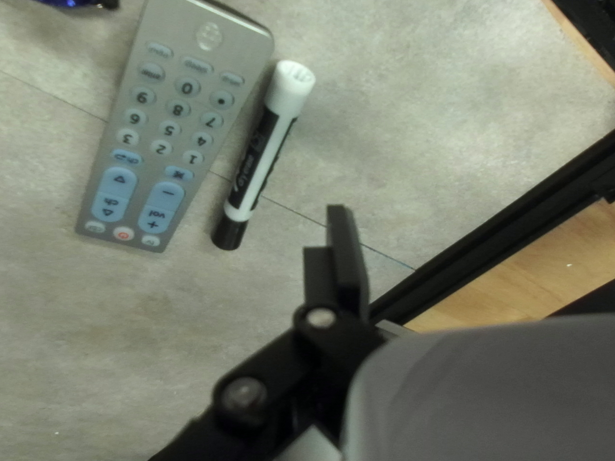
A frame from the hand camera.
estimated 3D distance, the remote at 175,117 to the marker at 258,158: 4.8 cm
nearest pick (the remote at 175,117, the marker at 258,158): the remote
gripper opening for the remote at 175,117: 4.8 cm
